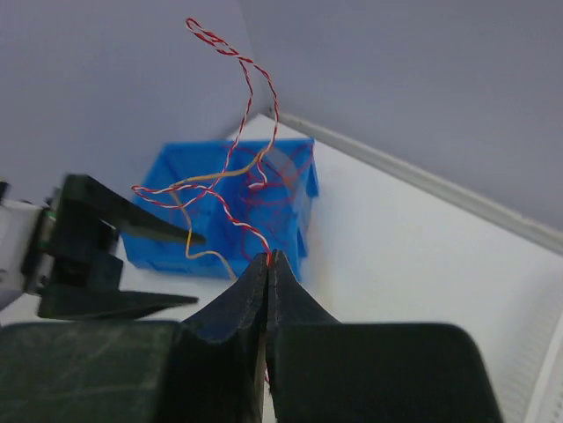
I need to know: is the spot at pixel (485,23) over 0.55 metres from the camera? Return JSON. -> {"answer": false}
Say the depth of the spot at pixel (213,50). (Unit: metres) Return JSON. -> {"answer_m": 0.722}
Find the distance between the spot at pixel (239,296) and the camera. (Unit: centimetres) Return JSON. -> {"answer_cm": 9.4}
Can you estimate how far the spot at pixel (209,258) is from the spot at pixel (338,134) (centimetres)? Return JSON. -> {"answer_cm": 40.9}
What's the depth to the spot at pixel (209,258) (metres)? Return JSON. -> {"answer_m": 0.555}
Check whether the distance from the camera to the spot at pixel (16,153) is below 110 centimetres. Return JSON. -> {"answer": true}
